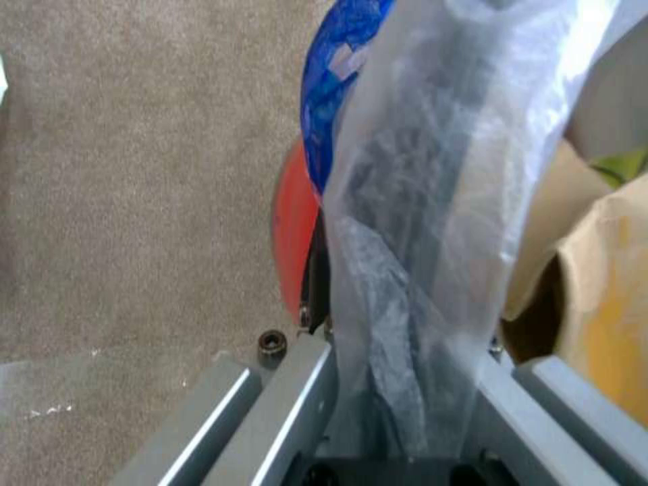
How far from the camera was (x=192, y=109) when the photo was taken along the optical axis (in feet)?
1.343

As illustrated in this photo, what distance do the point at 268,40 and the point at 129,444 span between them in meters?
0.406

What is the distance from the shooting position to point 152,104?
0.400 m

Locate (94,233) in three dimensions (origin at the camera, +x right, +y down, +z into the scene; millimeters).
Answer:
(-252, -8, 361)

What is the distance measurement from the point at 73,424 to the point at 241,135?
296mm

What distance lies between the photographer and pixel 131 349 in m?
0.352

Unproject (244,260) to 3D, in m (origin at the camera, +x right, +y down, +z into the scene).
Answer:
(-0.095, 0.017, 0.400)

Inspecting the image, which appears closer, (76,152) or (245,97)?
(76,152)

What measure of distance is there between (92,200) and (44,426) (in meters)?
0.177

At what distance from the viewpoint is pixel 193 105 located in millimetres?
410

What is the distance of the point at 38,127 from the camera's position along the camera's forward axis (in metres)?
0.359

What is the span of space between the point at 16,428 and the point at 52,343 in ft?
0.200

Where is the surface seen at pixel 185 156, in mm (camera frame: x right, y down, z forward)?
(-167, -78, 401)

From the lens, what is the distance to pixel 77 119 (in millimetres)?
373

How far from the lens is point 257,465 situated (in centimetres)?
6.4

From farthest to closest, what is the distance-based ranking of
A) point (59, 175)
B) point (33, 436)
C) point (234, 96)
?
1. point (234, 96)
2. point (59, 175)
3. point (33, 436)

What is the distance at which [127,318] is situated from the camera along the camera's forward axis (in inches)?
14.05

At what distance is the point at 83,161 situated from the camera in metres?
0.369

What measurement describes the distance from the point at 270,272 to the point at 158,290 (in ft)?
0.415

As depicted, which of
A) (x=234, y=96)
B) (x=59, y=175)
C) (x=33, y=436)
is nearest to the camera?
(x=33, y=436)

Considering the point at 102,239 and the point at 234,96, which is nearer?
the point at 102,239

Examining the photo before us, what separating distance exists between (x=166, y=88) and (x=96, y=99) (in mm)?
77
